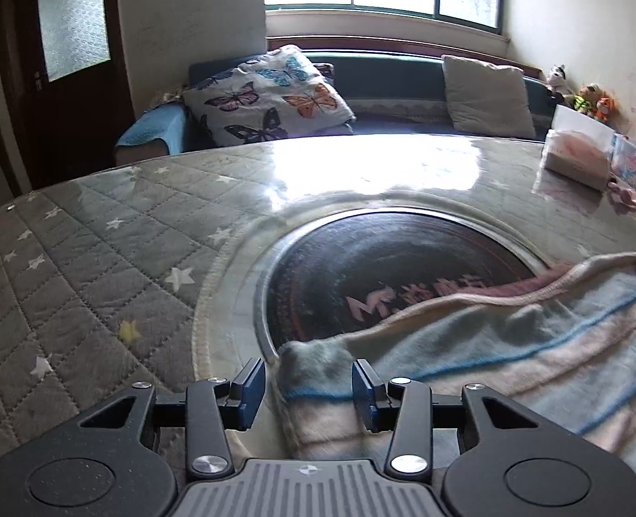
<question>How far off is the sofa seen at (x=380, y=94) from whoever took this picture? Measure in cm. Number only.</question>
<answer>167.2</answer>
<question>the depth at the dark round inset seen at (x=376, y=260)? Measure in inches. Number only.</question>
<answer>10.6</answer>
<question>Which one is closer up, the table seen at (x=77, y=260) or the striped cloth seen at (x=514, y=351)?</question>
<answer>striped cloth</answer>
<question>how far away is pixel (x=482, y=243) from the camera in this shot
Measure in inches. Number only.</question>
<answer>11.5</answer>
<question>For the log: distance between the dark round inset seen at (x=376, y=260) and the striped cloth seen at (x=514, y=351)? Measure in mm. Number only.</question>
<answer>128</answer>
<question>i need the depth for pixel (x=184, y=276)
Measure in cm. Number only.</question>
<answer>25.0</answer>
